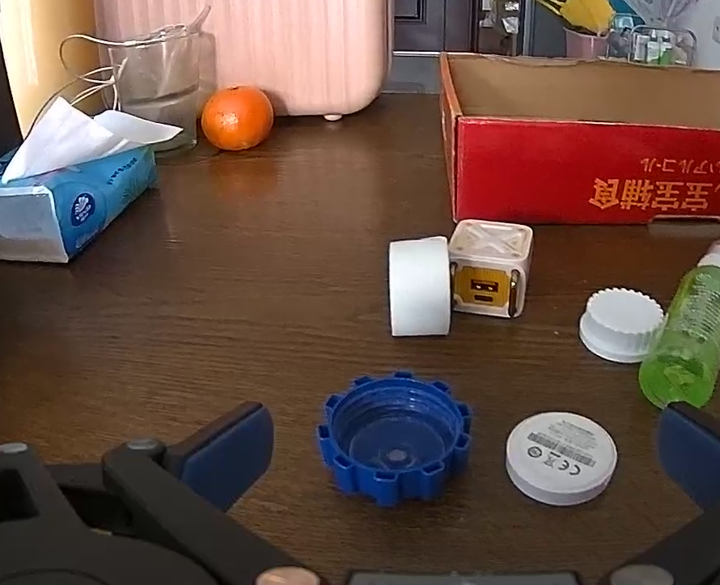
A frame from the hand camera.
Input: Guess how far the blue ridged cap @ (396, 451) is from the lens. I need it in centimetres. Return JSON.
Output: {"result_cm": 21.7}
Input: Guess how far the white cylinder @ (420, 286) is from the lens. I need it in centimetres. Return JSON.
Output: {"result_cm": 25.8}
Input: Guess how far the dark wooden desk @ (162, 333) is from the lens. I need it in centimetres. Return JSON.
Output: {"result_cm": 29.7}
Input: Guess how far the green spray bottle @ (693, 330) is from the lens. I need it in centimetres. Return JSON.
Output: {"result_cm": 22.2}
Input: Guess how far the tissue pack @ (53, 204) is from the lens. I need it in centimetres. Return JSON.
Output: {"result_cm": 34.0}
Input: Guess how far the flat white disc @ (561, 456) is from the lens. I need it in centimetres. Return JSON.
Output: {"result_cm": 20.2}
